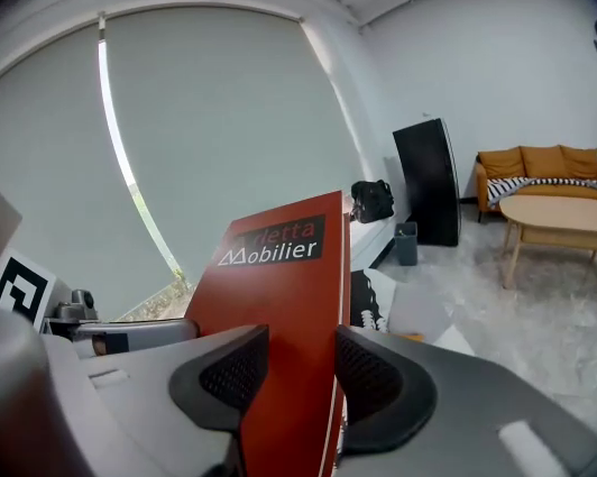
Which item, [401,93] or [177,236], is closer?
[177,236]

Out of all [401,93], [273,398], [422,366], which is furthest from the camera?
[401,93]

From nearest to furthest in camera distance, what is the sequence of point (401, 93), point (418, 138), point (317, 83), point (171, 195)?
point (171, 195), point (418, 138), point (317, 83), point (401, 93)

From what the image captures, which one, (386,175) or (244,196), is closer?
(244,196)

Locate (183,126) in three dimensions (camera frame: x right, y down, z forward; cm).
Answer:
(-58.0, -56.6, 67.7)

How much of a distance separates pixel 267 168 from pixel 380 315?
3.209ft

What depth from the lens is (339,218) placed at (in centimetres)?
15.3

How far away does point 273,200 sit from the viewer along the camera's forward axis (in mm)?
1009

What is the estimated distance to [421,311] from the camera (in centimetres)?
56.7

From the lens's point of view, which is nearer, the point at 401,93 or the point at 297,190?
the point at 297,190

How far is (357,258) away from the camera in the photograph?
47.14 inches

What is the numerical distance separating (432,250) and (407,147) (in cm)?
90.1

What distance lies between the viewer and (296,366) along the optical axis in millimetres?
99

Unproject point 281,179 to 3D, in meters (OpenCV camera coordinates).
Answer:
(-0.109, -0.372, 1.033)

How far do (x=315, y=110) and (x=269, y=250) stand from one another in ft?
4.77

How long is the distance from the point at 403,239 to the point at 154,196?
1.58 meters

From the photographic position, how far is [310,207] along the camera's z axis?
0.569 feet

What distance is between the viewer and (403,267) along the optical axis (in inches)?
49.83

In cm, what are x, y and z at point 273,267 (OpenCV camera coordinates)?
(-2.2, 2.5, 14.5)

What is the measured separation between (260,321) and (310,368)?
51 millimetres

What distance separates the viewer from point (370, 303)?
2.181 feet

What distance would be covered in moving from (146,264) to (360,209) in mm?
1492

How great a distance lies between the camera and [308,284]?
0.420 ft
